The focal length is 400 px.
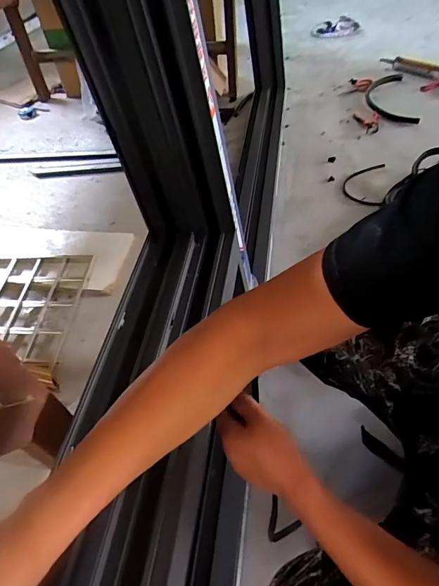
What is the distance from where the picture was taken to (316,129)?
157.9cm

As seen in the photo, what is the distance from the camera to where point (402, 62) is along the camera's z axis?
1.80m

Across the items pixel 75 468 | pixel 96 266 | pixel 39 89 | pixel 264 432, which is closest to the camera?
pixel 75 468

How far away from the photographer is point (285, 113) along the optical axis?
1.71 m

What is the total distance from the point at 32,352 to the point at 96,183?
0.76 m

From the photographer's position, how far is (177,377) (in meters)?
0.32

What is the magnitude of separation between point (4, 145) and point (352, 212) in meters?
1.55

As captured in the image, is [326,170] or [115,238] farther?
[326,170]

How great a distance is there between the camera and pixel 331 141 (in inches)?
60.24

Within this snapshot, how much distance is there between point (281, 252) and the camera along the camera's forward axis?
3.760 ft

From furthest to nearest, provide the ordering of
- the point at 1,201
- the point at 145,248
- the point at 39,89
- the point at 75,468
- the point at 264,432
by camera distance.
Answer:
the point at 39,89 → the point at 1,201 → the point at 145,248 → the point at 264,432 → the point at 75,468

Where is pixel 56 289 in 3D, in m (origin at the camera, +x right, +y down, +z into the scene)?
(-0.462, -0.011, 1.125)

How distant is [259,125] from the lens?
1608mm

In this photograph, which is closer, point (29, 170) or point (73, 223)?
point (73, 223)

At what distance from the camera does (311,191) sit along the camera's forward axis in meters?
1.32

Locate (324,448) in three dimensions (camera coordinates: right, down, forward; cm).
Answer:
(20.7, 30.5, 78.0)

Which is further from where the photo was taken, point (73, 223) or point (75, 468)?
point (73, 223)

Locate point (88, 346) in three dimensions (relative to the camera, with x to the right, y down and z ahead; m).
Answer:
(-0.328, 0.133, 0.992)

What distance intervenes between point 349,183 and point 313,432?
871mm

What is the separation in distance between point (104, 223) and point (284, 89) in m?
1.11

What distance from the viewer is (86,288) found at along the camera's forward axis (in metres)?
1.12

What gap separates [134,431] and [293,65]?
84.61 inches

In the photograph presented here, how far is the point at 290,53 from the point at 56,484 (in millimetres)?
2364
